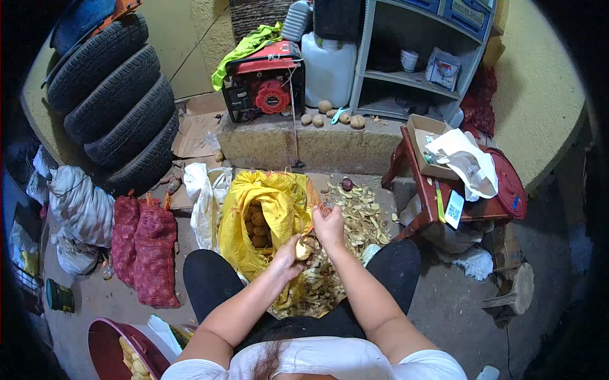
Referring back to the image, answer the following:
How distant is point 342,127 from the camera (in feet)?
2.798

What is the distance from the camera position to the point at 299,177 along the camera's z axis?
0.796 meters

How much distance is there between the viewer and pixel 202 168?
75.5 cm

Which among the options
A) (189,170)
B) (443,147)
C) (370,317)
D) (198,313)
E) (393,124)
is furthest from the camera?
(393,124)

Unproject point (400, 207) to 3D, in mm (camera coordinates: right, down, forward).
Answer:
(562, 82, 1015)

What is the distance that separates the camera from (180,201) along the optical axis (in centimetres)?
94.8

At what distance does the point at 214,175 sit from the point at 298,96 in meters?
0.543

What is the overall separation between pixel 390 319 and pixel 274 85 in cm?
89.1

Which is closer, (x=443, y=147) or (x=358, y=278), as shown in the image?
(x=358, y=278)

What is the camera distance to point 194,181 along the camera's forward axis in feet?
2.378

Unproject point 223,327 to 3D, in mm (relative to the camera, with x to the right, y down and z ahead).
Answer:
(-146, 250, 275)

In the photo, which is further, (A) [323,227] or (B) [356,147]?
(B) [356,147]

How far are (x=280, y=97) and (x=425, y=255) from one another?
3.368ft

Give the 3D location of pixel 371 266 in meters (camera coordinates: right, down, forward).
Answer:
(0.192, 0.203, 0.488)

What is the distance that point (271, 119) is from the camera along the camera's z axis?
88.9 centimetres

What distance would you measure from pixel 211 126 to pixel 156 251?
852 millimetres

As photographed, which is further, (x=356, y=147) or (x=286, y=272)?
(x=356, y=147)

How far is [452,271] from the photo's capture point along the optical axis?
2.556ft

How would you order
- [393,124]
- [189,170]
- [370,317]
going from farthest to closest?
1. [393,124]
2. [189,170]
3. [370,317]

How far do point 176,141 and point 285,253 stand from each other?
3.426 feet

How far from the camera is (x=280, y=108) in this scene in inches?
33.16

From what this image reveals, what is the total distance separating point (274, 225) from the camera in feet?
1.575

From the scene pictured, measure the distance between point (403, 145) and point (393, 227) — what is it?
42.5 cm
